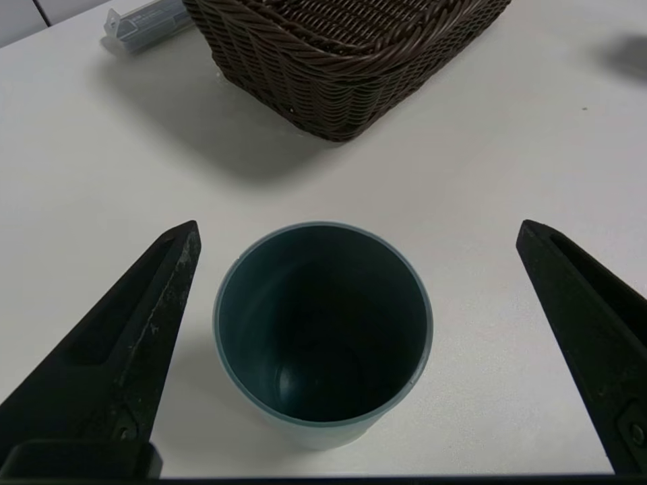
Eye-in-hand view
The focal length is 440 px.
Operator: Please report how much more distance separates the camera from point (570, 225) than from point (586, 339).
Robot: Depth difference is 20.2 cm.
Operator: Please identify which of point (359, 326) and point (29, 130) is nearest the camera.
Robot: Point (359, 326), I think.
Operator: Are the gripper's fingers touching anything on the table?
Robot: No, there is open space on the inner side of both fingers.
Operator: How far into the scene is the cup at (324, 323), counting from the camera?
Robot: The depth is 23.2 cm.
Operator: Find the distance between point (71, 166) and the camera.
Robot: 31.1 cm, roughly.
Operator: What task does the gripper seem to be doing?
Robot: It seems to be lining up to grasp the cup between its fingers.
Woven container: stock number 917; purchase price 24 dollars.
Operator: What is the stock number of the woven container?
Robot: Stock number 917
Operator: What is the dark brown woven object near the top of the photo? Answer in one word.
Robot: Basket
